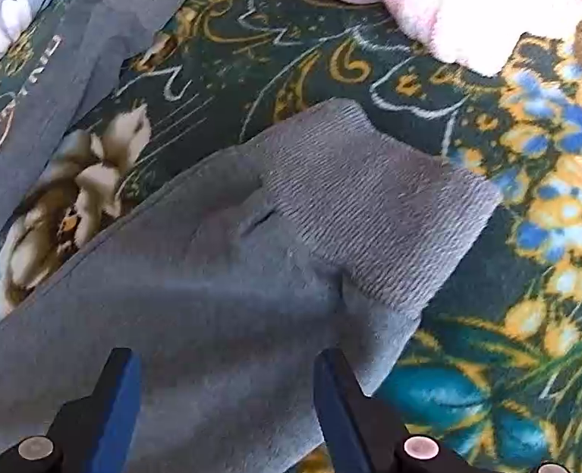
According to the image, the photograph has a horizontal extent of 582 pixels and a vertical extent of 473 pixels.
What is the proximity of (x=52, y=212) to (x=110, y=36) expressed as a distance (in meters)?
0.142

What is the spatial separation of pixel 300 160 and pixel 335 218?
1.20 inches

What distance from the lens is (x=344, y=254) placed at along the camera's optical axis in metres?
0.161

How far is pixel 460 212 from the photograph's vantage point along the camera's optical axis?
0.149 meters

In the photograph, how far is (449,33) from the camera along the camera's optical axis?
0.183 m

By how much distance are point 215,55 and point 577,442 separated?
0.275 meters

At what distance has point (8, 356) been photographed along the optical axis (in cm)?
24.0

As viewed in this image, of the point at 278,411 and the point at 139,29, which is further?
the point at 139,29

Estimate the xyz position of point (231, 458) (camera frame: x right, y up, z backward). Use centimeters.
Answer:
(-2.1, -8.6, -16.5)

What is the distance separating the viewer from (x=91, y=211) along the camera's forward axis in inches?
10.41

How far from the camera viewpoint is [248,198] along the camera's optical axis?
18.2 centimetres

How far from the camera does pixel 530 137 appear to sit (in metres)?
0.174

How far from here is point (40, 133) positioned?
1.072 ft

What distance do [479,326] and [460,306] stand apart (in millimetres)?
11

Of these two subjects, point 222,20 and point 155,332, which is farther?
point 222,20

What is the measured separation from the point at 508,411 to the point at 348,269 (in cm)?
7.8

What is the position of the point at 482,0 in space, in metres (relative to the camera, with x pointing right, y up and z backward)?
(0.087, 0.101, -0.171)

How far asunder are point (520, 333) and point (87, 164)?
0.887ft

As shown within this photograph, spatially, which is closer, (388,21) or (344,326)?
(344,326)

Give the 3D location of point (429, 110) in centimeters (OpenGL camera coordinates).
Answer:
(6.4, 5.7, -20.0)

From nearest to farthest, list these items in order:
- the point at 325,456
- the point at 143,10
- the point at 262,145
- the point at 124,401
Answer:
the point at 124,401 → the point at 325,456 → the point at 262,145 → the point at 143,10

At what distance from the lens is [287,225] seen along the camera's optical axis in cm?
16.8

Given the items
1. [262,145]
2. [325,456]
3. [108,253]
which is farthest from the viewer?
[108,253]
